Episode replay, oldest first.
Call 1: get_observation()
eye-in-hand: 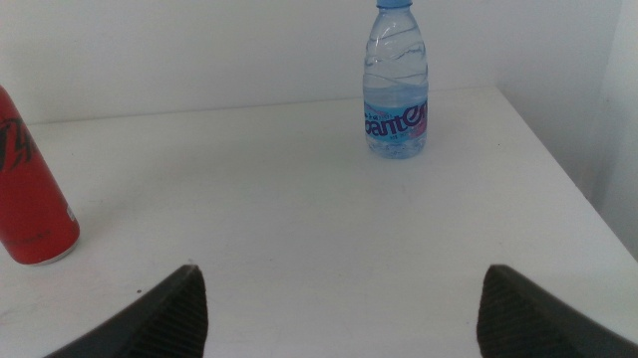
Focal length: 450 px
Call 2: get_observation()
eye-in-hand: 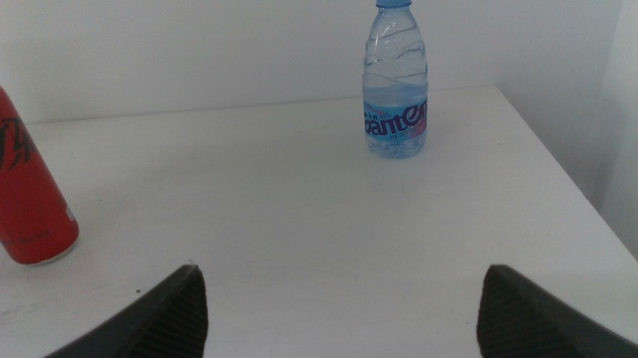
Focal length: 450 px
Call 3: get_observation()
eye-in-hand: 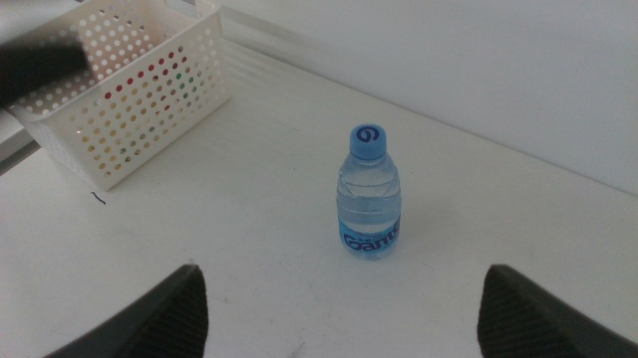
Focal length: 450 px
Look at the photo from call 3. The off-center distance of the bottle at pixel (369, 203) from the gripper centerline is 4 cm right.
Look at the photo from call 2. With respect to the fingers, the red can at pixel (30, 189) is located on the left.
